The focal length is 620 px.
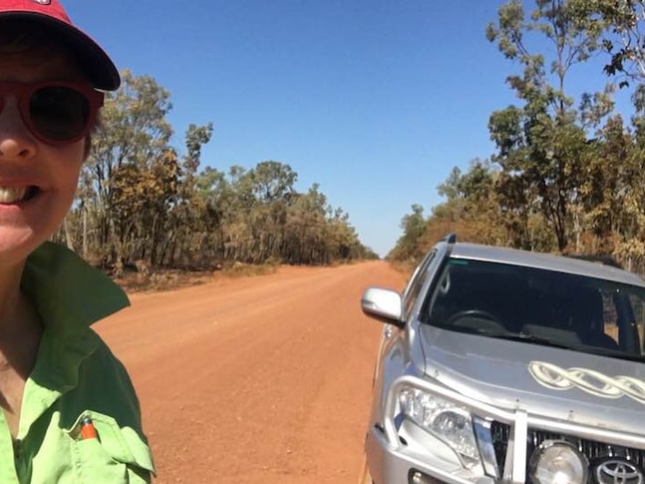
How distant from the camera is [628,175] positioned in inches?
761

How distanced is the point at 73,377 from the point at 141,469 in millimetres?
249

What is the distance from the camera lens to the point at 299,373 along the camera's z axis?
28.3 feet

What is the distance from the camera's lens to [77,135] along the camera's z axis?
1308mm

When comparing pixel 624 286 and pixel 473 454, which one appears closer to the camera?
pixel 473 454

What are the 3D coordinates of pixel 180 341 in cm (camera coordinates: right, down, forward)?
(-233, 164, 1025)

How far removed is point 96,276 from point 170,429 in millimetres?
4683

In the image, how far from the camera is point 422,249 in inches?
2103

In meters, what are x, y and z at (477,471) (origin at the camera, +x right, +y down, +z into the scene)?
(0.64, 0.95, 2.62)

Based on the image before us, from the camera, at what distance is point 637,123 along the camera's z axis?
2367 cm

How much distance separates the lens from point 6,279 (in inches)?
51.4

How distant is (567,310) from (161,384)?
4.92 metres

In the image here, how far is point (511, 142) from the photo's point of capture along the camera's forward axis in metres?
23.6

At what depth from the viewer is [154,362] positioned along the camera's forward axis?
852cm

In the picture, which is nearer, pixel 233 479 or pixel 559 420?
pixel 559 420

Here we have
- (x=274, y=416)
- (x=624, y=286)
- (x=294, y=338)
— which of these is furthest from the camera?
(x=294, y=338)

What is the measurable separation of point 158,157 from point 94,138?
2756 centimetres

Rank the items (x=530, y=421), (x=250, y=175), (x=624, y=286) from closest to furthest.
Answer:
1. (x=530, y=421)
2. (x=624, y=286)
3. (x=250, y=175)

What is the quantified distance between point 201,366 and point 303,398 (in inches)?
70.9

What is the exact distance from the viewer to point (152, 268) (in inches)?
1351

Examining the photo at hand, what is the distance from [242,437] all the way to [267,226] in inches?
2346

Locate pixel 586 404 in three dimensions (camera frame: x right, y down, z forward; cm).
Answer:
(110, 68, 263)

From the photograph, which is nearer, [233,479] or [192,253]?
[233,479]
